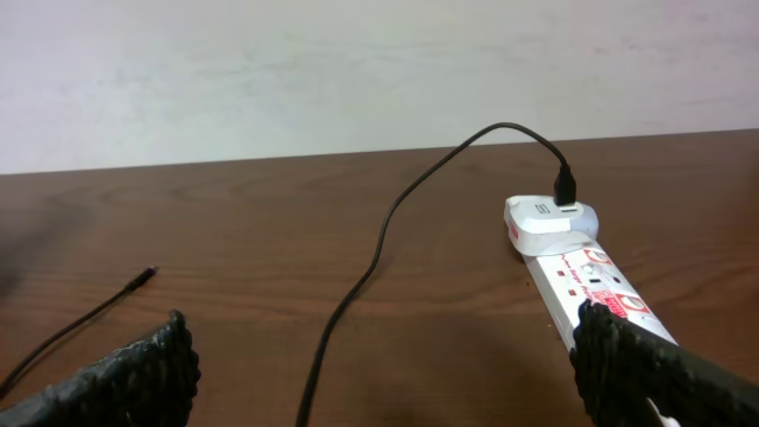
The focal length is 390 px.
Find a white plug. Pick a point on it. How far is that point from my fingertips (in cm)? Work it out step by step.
Where the fingertips would meet: at (375, 353), depth ≈ 9.5 cm
White plug: at (552, 229), depth ≈ 31.7 cm
Forward = object depth − fingertip depth = 31.7 − 9.5 = 22.2 cm
Right of the fingertips ≈ 14.5 cm
Down from the fingertips ≈ -2.0 cm
Straight-line distance = √(forward² + right² + down²) = √(22.2² + 14.5² + (-2.0)²) = 26.6 cm
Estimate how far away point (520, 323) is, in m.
0.302
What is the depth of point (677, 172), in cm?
47.8
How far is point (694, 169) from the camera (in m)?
0.483
